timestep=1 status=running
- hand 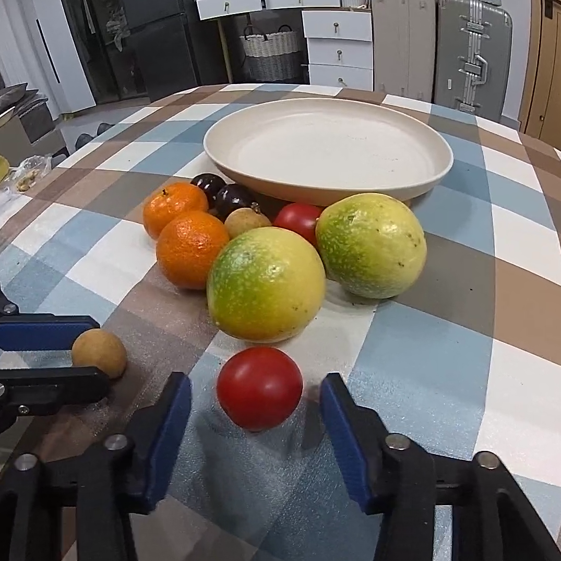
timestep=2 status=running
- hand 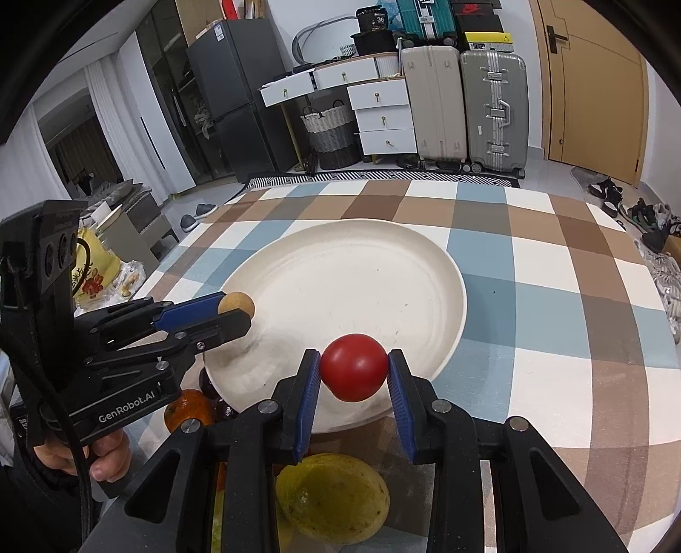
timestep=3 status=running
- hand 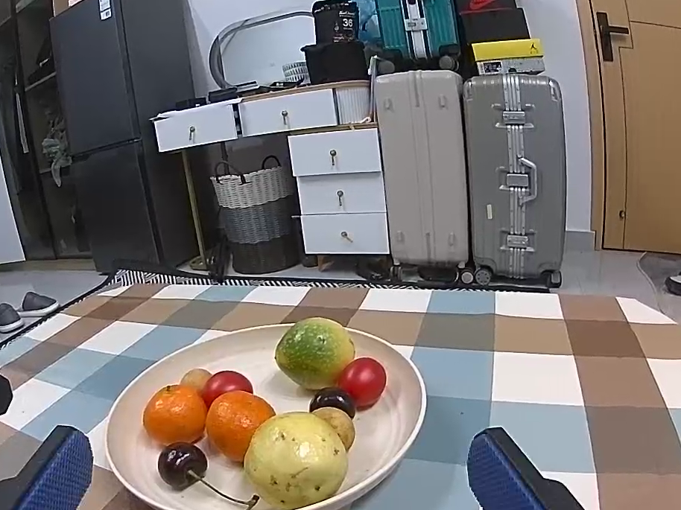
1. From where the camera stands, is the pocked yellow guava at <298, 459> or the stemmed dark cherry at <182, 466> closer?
pocked yellow guava
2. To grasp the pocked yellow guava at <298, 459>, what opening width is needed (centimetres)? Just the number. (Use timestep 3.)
5.2
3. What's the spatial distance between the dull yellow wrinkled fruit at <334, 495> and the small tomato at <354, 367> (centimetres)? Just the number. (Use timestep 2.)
6.3
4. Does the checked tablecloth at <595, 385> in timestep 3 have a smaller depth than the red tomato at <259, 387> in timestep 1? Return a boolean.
false
